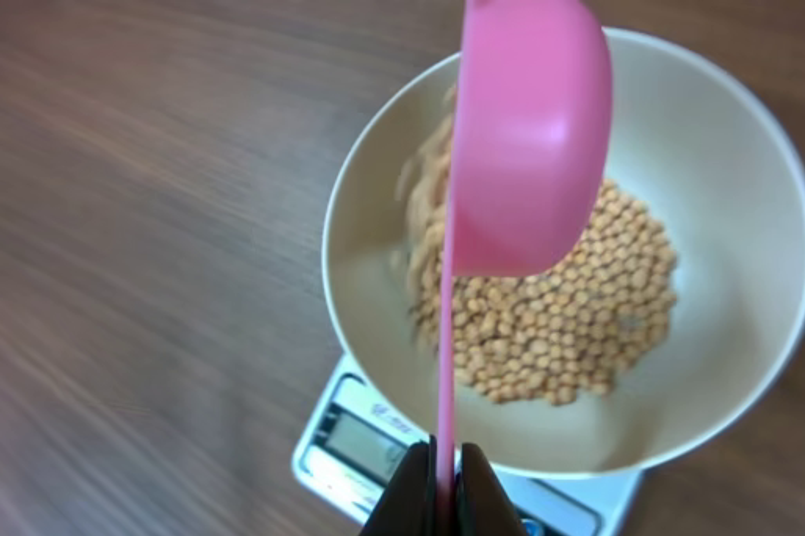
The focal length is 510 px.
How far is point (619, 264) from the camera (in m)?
0.227
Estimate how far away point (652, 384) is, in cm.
20.4
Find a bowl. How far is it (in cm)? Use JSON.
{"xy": [703, 159], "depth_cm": 20.1}
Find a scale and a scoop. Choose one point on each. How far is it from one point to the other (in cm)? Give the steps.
Scale: at (359, 438), depth ≈ 25.5 cm
Scoop: at (533, 112), depth ≈ 10.1 cm
Difference in the image plane ≈ 12.8 cm
Depth difference = 25.5 - 10.1 = 15.4 cm
Straight-line distance = √(difference in the image plane² + depth difference²) = √(12.8² + 15.4²) = 20.0 cm
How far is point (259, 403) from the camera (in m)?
0.291
